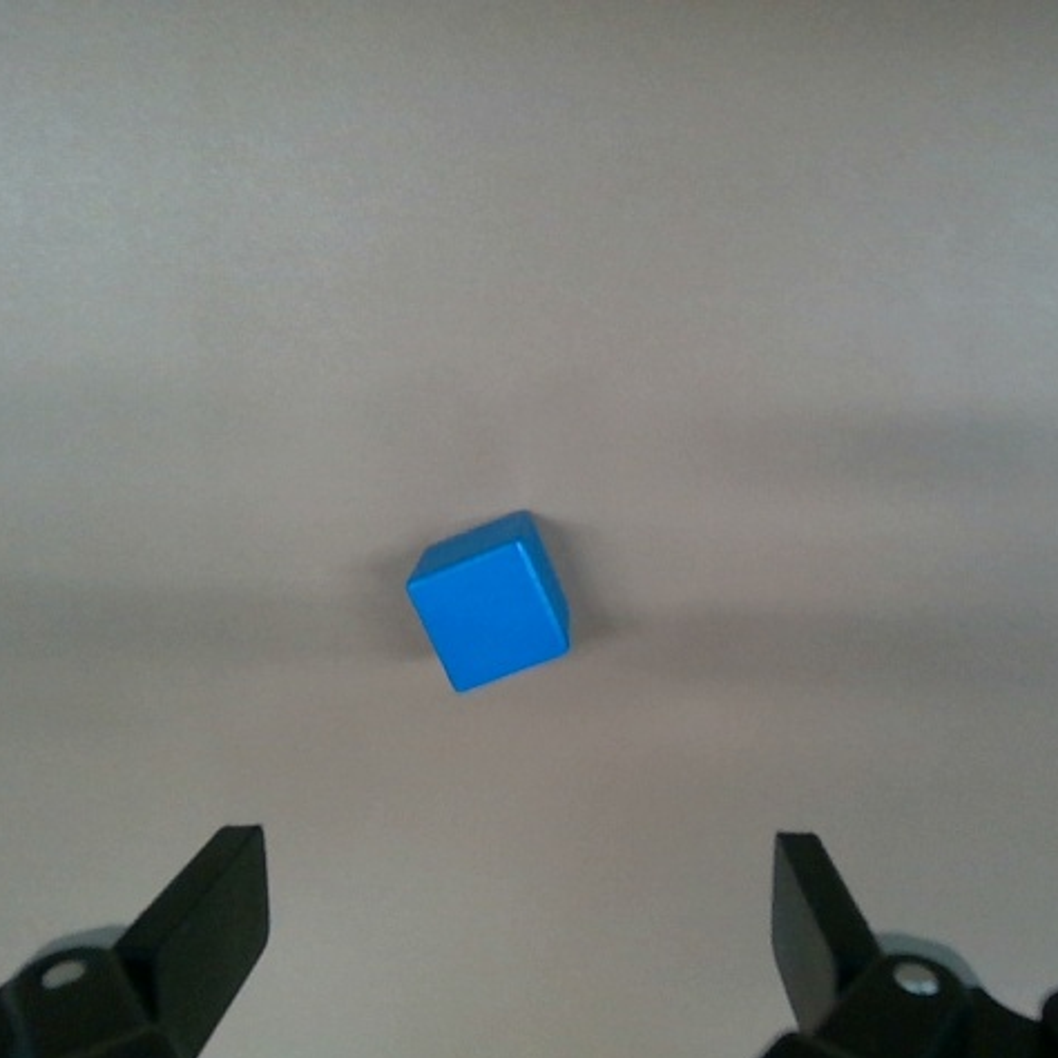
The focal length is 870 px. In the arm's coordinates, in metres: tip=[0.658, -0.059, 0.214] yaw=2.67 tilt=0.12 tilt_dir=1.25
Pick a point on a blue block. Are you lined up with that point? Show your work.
Blue block: at (492, 601)
Spot straight below the gripper: (544, 592)
Gap right in the image ≈ -0.020 m
Gap up in the image ≈ -0.003 m
Image right, in the arm's axes = (cos(yaw), sin(yaw)) = (cos(2.67), sin(2.67)) = (-0.891, 0.454)
Image up, in the arm's axes = (-sin(yaw), cos(yaw)) = (-0.454, -0.891)
Move = gap right · image right + gap up · image up = -0.020 · (-0.891, 0.454) + (-0.003) · (-0.454, -0.891) = (0.019, -0.006) m
Target = tip + move = (0.658, -0.059) + (0.019, -0.006) = (0.677, -0.065) m
Distance to move = √(0.019² + (-0.006)²) = 0.01992 m
Lined up (within 0.02 m)? 0.01992 < 0.02, so yes
